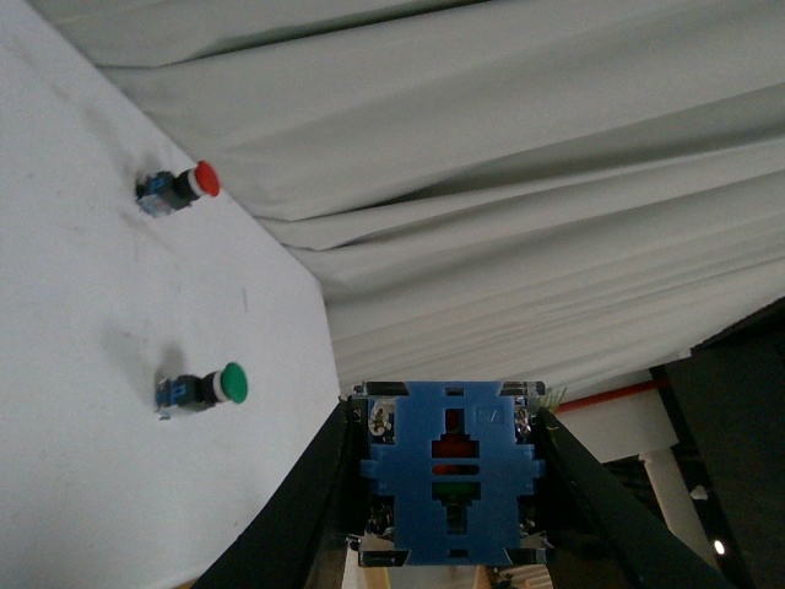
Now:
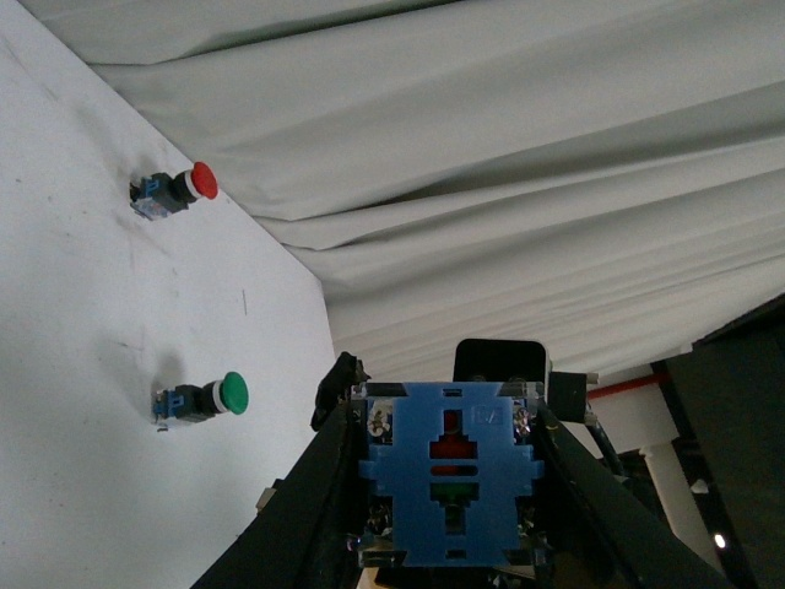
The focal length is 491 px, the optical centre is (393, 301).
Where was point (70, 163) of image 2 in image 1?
[79, 160]
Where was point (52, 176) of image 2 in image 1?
[61, 172]
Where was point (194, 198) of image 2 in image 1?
[196, 196]
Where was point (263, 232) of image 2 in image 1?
[263, 232]
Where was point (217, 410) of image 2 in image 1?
[217, 399]
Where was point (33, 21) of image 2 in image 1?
[46, 25]
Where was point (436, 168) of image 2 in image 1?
[433, 170]
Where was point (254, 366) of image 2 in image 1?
[253, 359]
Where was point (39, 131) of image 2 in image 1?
[50, 129]
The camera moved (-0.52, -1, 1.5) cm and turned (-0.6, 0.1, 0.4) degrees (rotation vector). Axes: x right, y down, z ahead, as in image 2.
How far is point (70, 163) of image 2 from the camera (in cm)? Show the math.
Match in image 1: (79, 160)
Lens distortion: small
With the camera's turn undone = (79, 160) rotated by (0.6, -0.1, -0.4) degrees = (76, 156)
Disparity in y = 156 - 163 = -7 px, too small to triangulate
Estimated depth ~ 40.9 cm
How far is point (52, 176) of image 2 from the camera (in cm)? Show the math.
Match in image 1: (61, 172)
Lens distortion: small
With the camera's turn undone = (61, 172) rotated by (0.6, -0.1, -0.4) degrees = (58, 169)
Disparity in y = 169 - 176 = -7 px, too small to triangulate
Estimated depth ~ 38.5 cm
